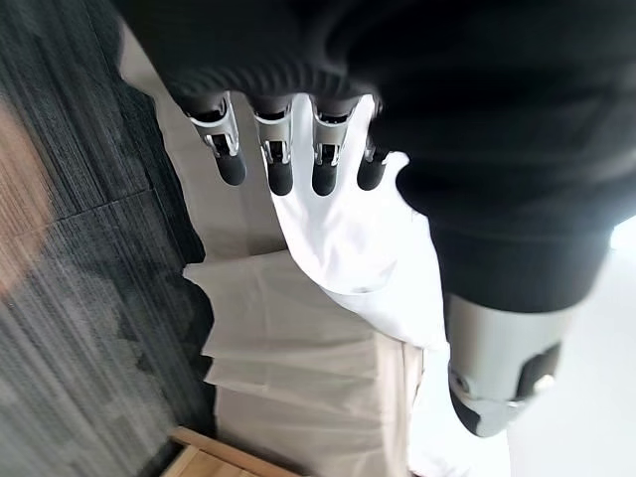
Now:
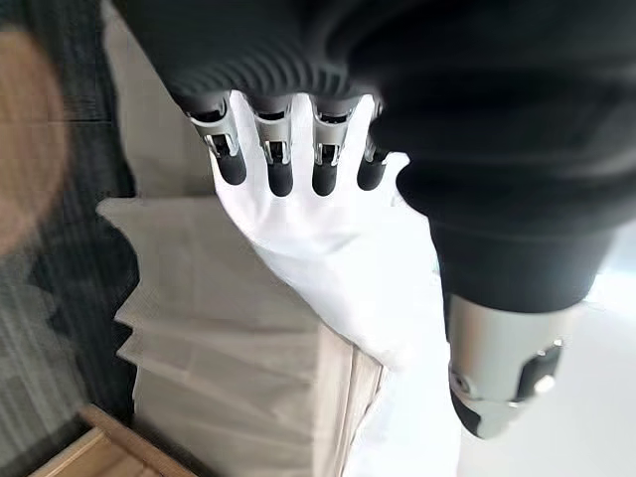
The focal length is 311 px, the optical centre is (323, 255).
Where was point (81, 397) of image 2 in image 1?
[171, 422]
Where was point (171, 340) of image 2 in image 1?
[249, 363]
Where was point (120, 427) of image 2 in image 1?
[211, 441]
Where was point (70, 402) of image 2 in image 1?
[163, 428]
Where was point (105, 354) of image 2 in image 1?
[186, 382]
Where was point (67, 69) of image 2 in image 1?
[112, 153]
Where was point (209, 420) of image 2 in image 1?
[288, 422]
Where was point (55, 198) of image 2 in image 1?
[125, 263]
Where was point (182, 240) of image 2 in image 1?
[252, 286]
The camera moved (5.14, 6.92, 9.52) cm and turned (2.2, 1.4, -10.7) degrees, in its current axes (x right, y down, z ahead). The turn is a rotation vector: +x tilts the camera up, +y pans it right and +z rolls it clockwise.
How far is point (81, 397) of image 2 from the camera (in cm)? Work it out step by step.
Match in image 1: (171, 422)
Lens distortion: small
Corrected for the turn = (171, 422) rotated by (-2.2, -1.4, 10.7) degrees = (128, 407)
Disparity in x = 128 − 81 = 47 px
Pixels from centre = 128 − 323 = -195 px
Depth = (focal length × move right − pixels from centre × move ahead) ÷ disparity = (311 × 5.14 − (-195) × 9.52) ÷ 47 = (1598.54 − (-1856.4)) ÷ 47 = 3454.94 ÷ 47 = 73.5 cm
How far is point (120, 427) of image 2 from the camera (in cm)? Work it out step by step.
Match in image 1: (211, 441)
Lens distortion: small
Corrected for the turn = (211, 441) rotated by (-2.2, -1.4, 10.7) degrees = (165, 434)
Disparity in x = 165 − 120 = 45 px
Pixels from centre = 165 − 323 = -158 px
Depth = (focal length × move right − pixels from centre × move ahead) ÷ disparity = (311 × 5.14 − (-158) × 9.52) ÷ 45 = (1598.54 − (-1504.16)) ÷ 45 = 3102.7 ÷ 45 = 68.9 cm
